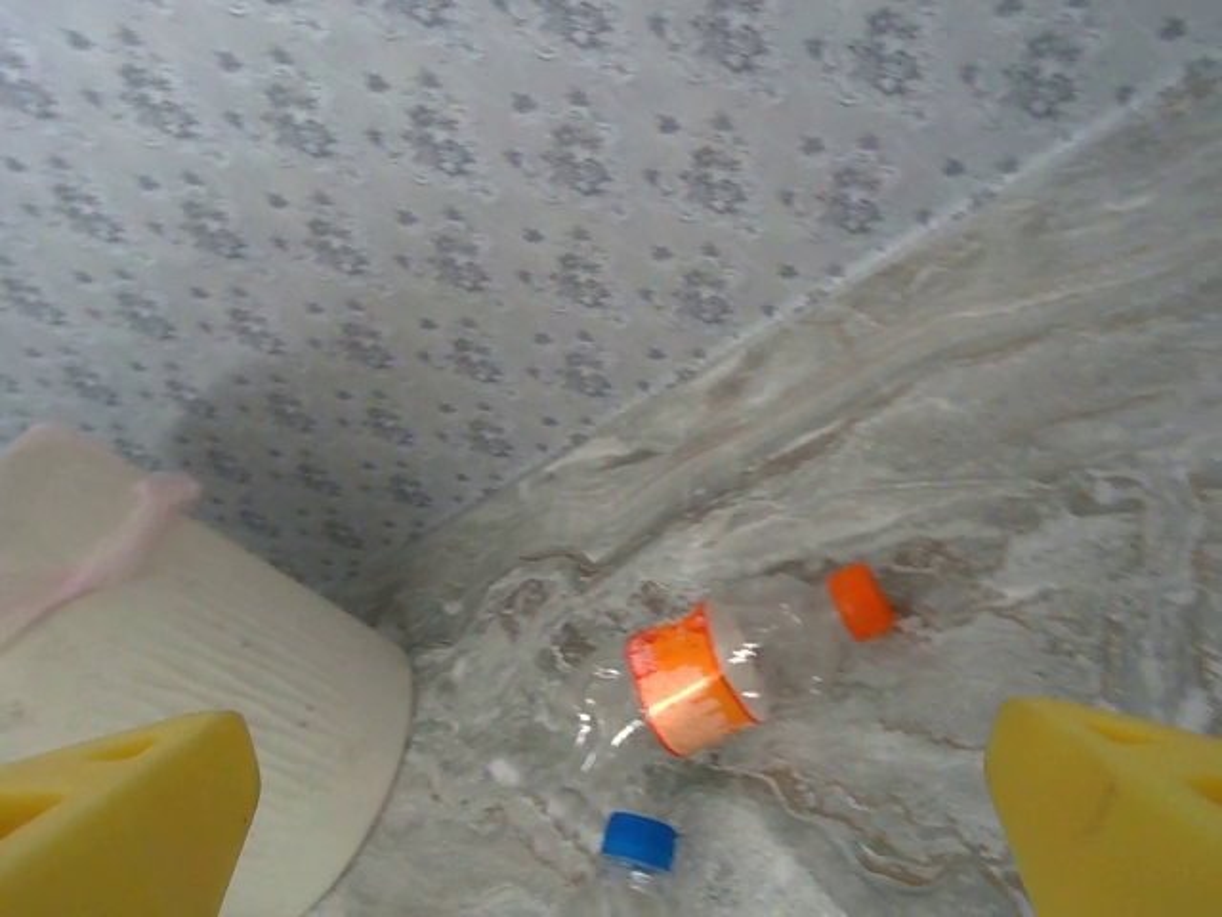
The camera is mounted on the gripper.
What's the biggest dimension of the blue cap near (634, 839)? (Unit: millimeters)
Looks like 28 millimeters.
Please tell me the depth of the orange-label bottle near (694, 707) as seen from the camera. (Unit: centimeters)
It's 31.5 centimeters away.
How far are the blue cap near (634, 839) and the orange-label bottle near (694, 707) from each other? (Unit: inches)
Approximately 2.2 inches.
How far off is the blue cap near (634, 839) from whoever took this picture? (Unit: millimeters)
That's 298 millimeters.
